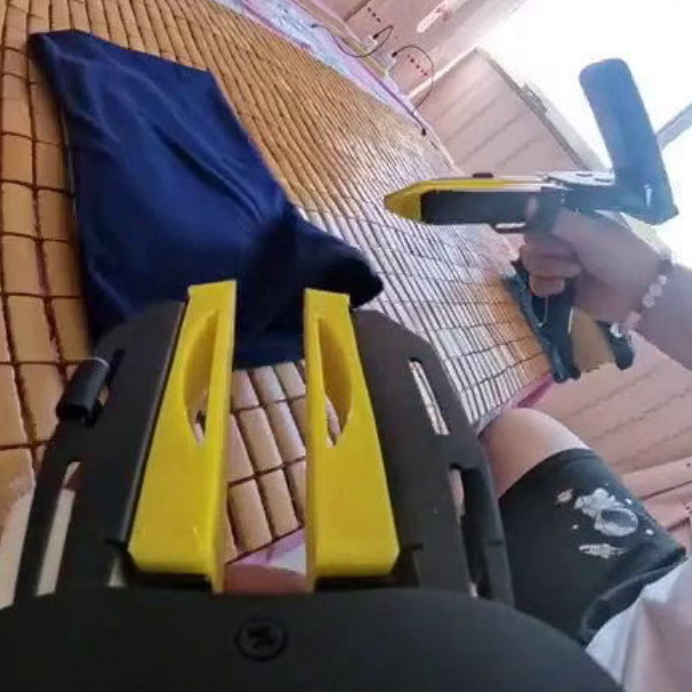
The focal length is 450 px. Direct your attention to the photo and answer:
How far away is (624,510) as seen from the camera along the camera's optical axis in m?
0.429

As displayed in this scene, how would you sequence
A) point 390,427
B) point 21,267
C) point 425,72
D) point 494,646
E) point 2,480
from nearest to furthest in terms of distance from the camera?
1. point 494,646
2. point 390,427
3. point 2,480
4. point 21,267
5. point 425,72

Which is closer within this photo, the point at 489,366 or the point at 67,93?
the point at 67,93

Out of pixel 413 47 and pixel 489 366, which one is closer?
pixel 489 366

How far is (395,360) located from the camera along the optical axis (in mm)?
100

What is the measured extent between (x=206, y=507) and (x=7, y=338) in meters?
0.170

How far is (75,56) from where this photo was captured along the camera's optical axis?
0.273m

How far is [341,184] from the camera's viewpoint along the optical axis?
0.575 metres

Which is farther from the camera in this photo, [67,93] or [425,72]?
[425,72]

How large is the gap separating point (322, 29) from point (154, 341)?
1.420m

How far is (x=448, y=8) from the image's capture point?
171.1 cm

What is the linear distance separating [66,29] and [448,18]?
193.2cm

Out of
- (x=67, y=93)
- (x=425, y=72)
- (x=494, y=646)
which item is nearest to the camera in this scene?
(x=494, y=646)

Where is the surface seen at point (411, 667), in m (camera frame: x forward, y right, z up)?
(0.049, 0.009, -0.040)

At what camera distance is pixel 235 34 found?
0.613m

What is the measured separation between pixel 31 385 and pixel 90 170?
14.7cm

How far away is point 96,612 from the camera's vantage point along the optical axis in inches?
1.89

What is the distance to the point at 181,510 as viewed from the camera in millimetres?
67

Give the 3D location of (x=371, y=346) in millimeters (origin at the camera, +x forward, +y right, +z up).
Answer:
(102, 6, 0)

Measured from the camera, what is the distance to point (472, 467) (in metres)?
0.081

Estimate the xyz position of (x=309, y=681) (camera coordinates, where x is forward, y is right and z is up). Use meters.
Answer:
(0.047, -0.003, -0.041)

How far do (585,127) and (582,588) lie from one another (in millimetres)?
1968
